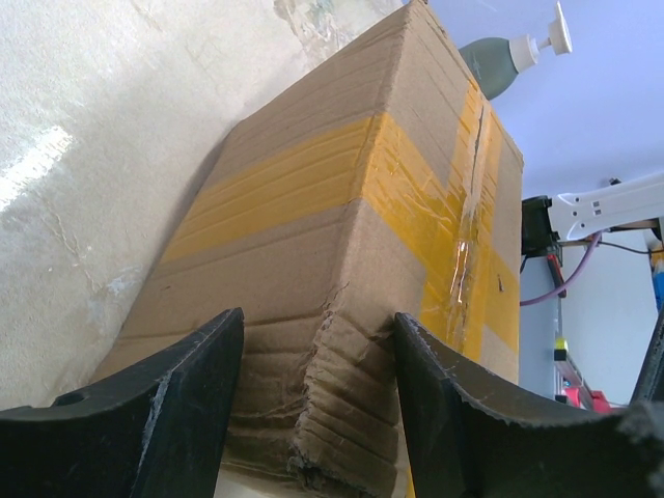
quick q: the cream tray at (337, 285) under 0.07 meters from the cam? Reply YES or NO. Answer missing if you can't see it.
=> missing
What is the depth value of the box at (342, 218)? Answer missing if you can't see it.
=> The estimated depth of the box at (342, 218) from the camera is 0.145 meters.
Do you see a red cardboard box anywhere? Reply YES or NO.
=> NO
